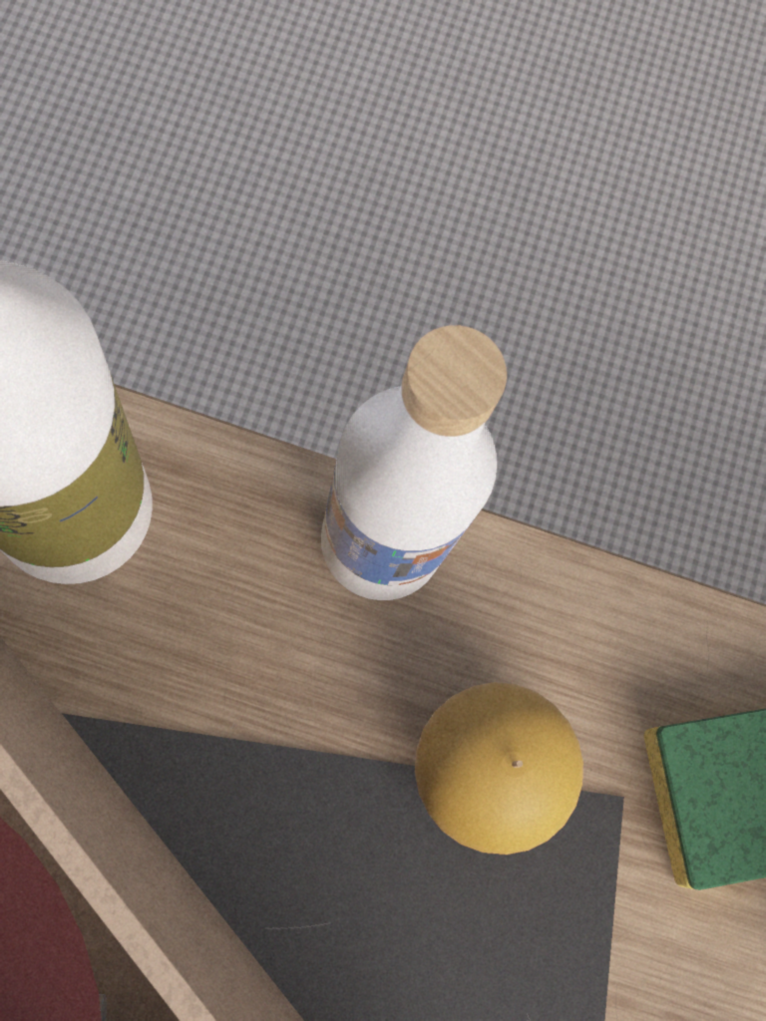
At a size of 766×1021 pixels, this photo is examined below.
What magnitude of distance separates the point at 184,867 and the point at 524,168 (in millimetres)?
1019

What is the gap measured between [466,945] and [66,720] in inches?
8.20

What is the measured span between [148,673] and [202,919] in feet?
0.44

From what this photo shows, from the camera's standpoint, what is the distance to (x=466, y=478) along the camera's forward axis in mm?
413

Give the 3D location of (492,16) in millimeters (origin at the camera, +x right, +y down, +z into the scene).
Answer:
(129, -584, 1392)

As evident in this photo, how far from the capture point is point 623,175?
1357 millimetres

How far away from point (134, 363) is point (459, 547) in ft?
2.46

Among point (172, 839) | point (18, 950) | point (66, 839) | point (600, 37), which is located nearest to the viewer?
point (66, 839)

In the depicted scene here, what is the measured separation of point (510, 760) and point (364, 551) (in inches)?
4.15

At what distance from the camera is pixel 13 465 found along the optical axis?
0.38m

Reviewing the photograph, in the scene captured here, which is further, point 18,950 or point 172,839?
point 172,839

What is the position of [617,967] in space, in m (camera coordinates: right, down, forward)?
(0.107, 0.209, 0.538)

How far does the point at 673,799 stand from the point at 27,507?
31.3 cm

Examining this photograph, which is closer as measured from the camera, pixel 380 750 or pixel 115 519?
pixel 115 519

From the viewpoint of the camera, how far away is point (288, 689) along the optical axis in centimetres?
55.4

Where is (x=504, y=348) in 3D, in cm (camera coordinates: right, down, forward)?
(13.3, -17.8, 129.0)

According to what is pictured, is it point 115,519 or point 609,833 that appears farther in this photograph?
point 609,833

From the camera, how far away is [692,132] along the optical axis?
4.529 ft

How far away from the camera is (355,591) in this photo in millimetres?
564

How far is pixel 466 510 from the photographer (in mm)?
431

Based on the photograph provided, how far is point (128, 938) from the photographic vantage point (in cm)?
31.4

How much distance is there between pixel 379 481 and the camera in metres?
0.42

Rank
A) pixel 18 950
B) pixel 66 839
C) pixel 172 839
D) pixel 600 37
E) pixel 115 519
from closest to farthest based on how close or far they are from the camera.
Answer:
pixel 66 839, pixel 18 950, pixel 115 519, pixel 172 839, pixel 600 37
